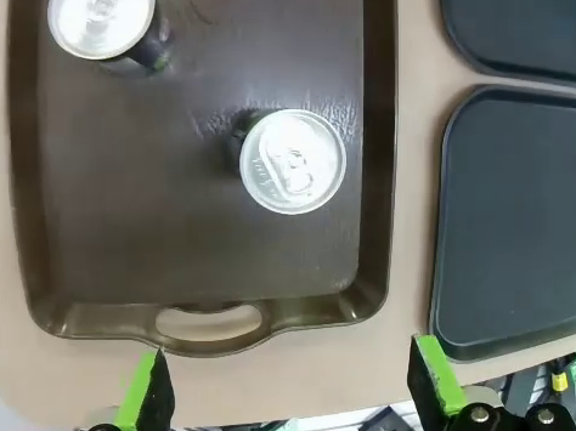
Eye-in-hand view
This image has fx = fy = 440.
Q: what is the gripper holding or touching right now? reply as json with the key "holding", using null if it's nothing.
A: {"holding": null}
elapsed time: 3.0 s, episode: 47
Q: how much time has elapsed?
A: 3.0 s
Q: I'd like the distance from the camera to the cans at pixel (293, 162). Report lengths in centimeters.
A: 21.3
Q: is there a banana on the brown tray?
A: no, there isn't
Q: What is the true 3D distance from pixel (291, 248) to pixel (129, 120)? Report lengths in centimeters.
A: 15.9
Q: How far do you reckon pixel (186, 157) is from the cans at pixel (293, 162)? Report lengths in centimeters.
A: 13.3
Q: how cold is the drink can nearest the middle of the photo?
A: i can't tell its temperature from a photo.
